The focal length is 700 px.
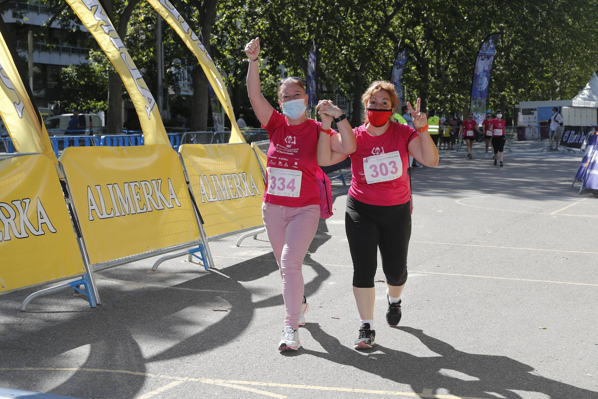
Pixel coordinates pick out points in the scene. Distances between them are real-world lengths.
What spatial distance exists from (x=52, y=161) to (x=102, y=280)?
1.73m

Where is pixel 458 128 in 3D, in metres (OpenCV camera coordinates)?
(9.44, -4.21, 41.47)

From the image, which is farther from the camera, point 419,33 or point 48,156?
point 419,33

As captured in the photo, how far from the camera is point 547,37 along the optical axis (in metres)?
42.8

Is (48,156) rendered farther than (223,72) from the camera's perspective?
No

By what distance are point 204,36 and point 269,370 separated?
2116 cm

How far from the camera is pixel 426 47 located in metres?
38.7

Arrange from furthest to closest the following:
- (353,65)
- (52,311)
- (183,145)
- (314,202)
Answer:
(353,65) > (183,145) > (52,311) > (314,202)

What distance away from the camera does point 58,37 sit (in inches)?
2254

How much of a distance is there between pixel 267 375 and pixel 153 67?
4539 centimetres

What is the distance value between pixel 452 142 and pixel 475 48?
23.8 ft

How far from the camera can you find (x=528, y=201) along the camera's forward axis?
14.0m

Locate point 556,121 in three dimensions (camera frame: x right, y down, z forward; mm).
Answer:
(12403, -3764, 33750)

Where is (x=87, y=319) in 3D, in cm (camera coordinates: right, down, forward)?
(-173, 98, 574)

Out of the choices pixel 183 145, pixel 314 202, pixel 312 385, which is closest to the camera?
pixel 312 385

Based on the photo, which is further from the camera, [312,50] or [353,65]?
[353,65]

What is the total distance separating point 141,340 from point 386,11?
32209 millimetres

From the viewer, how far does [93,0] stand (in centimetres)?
795

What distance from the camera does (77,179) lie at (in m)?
6.21

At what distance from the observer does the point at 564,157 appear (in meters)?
28.9

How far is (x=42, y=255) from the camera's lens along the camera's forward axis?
18.4 ft

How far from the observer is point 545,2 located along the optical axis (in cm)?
3800

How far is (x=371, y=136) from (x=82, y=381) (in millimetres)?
2531
